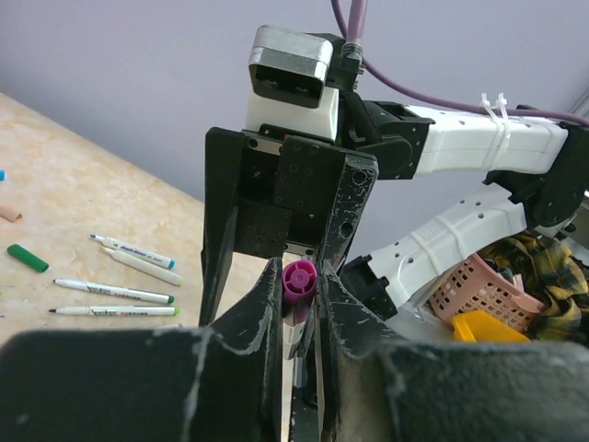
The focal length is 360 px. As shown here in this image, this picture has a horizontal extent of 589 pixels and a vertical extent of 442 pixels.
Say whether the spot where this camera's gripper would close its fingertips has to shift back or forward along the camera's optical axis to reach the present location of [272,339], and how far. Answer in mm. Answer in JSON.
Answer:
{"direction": "back", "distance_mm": 66}

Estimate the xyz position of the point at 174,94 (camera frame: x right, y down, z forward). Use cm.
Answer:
(-23.6, -24.0, 67.6)

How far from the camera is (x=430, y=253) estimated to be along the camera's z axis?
443mm

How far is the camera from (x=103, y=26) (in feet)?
2.09

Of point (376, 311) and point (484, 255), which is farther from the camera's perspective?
point (484, 255)

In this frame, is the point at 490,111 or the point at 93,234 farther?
the point at 93,234

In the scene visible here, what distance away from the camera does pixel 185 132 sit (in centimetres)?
70.4

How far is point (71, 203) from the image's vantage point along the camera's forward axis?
501 millimetres

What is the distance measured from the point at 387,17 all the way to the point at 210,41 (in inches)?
12.36

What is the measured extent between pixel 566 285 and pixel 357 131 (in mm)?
739

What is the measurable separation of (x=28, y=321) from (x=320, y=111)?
33.5 cm

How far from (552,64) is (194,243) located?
693 millimetres

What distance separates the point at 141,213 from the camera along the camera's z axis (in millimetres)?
572

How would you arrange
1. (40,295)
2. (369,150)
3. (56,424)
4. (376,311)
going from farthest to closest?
1. (376,311)
2. (40,295)
3. (369,150)
4. (56,424)

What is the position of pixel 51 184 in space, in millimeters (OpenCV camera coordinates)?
(-355, -53, 509)

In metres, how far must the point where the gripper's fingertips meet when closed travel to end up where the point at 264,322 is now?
0.07

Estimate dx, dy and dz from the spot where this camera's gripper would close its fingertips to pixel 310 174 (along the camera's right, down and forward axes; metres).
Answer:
(0.006, -0.049, 0.080)

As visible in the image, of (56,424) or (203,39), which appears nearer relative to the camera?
(56,424)

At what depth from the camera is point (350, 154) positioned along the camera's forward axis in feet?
0.73

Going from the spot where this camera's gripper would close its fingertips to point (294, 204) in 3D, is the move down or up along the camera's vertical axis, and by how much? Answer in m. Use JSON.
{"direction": "up", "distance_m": 0.030}

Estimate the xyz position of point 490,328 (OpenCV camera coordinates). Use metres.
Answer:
(0.426, 0.237, 0.793)

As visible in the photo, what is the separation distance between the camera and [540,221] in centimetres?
42.7

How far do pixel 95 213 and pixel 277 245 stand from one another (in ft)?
1.23

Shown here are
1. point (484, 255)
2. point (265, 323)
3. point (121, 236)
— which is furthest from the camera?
point (484, 255)

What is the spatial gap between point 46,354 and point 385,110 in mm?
340

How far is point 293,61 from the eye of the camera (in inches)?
7.26

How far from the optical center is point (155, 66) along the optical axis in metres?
0.66
